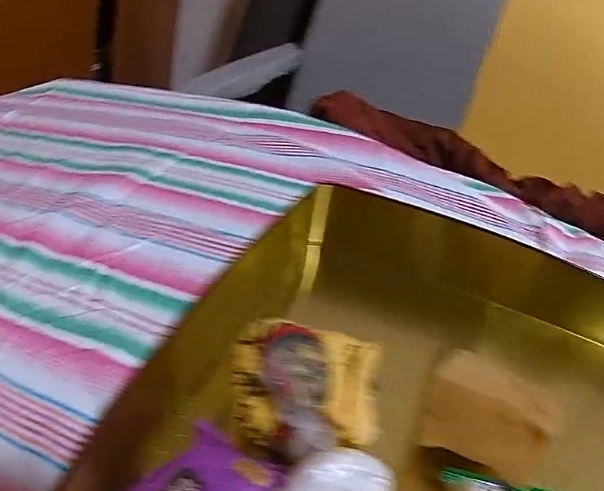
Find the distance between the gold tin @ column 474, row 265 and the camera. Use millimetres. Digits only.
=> 310
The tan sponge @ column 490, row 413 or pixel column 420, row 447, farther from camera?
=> pixel column 420, row 447
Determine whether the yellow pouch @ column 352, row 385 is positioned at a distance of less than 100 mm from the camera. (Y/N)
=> N
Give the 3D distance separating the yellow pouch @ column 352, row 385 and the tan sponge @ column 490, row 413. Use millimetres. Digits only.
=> 60
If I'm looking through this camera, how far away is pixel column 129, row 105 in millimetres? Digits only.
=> 573
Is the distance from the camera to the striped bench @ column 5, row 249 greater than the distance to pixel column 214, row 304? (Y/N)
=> Y
